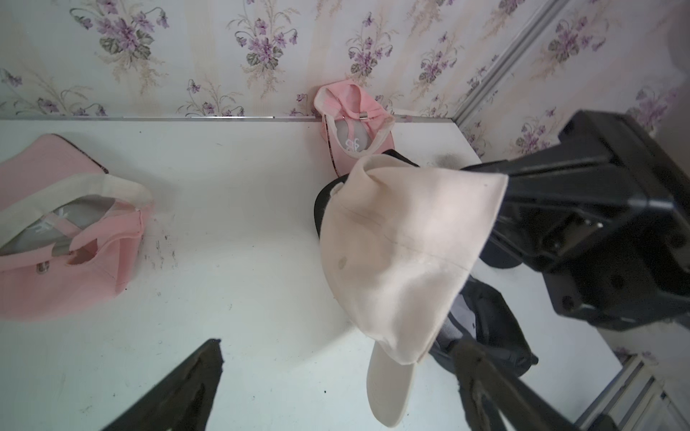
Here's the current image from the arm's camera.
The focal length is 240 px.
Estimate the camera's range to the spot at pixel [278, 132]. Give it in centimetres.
53.8

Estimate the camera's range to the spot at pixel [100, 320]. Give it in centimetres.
29.5

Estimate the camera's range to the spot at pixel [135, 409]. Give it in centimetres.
6.3

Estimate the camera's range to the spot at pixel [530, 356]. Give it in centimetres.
39.4

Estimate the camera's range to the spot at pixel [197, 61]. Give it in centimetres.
43.7

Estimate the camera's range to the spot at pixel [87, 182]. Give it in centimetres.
32.4

